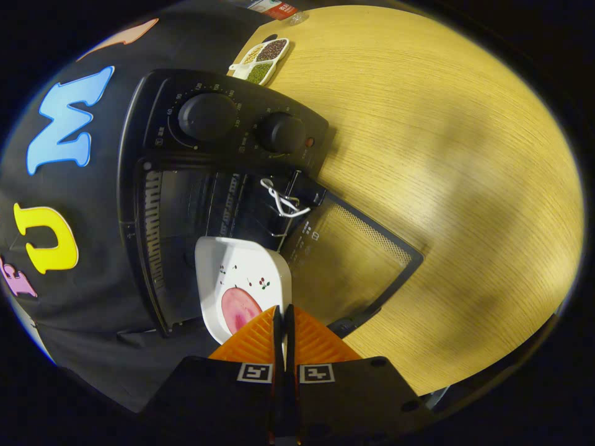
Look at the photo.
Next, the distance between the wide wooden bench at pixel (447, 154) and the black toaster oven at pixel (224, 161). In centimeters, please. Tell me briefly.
Approximately 18.8 cm.
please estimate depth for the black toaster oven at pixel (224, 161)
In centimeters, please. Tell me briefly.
13.0 cm from the camera.
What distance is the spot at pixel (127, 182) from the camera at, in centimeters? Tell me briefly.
About 8.6 cm from the camera.
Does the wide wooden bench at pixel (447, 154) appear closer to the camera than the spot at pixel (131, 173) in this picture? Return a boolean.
false
